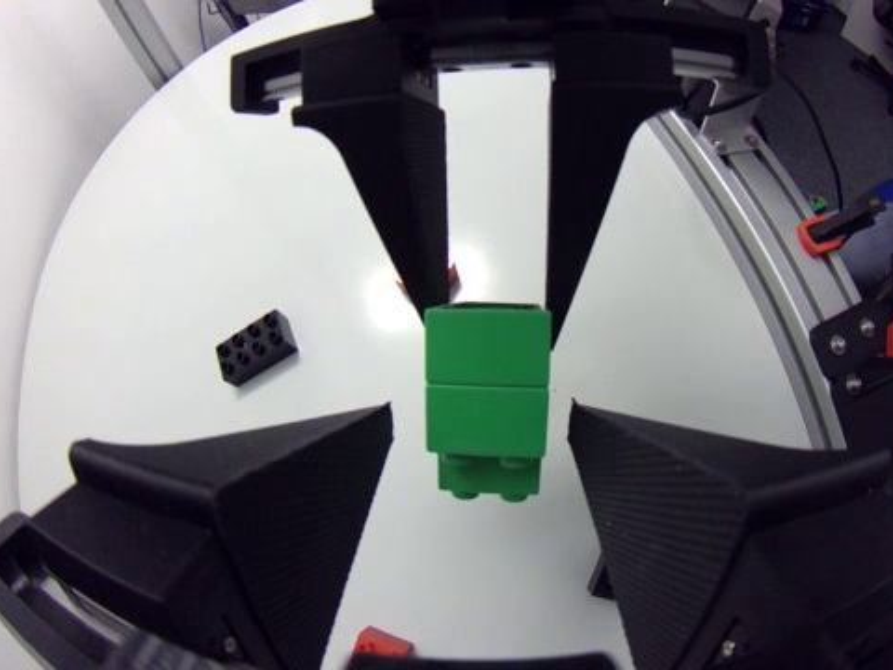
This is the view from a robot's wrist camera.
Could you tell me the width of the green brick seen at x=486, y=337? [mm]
Around 19 mm, I'd say.

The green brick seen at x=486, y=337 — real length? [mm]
That's around 29 mm.

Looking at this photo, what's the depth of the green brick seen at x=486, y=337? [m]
Looks like 0.097 m.

